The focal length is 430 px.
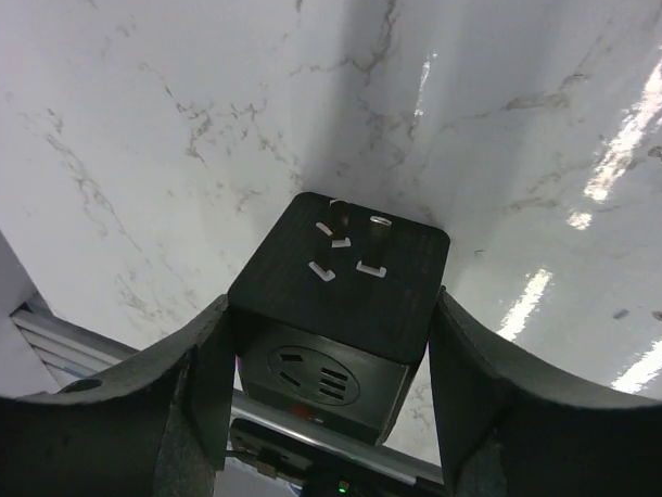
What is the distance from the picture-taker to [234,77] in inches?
5.65

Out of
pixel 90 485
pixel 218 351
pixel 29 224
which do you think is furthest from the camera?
pixel 29 224

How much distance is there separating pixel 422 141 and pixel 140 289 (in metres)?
0.202

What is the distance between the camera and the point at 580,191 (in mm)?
126

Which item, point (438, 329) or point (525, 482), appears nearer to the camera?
point (525, 482)

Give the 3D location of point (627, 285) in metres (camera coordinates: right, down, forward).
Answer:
(0.101, 0.013, 0.140)

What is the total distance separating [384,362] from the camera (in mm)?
113

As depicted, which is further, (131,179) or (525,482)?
(131,179)

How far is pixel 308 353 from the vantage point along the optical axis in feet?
0.403

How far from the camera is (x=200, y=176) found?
0.180m

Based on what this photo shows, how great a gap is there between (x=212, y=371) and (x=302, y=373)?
0.034 m

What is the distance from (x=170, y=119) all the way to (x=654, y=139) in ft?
0.524

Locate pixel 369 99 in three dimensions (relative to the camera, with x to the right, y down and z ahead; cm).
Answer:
(1.2, -4.6, 13.2)

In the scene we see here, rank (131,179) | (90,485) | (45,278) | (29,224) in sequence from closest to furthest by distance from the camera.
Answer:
1. (90,485)
2. (131,179)
3. (29,224)
4. (45,278)

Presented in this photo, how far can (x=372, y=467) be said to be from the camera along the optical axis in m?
0.311

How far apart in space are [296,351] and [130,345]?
0.821 ft

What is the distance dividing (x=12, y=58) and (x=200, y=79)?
0.090 meters

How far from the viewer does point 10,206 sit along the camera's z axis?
0.832 feet

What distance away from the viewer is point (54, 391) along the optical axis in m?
0.454

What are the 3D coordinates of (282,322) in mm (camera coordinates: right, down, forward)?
(-13, 21, 119)

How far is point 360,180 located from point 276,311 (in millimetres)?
59

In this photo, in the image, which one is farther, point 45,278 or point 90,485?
point 45,278

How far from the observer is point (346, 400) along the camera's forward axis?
0.433 feet
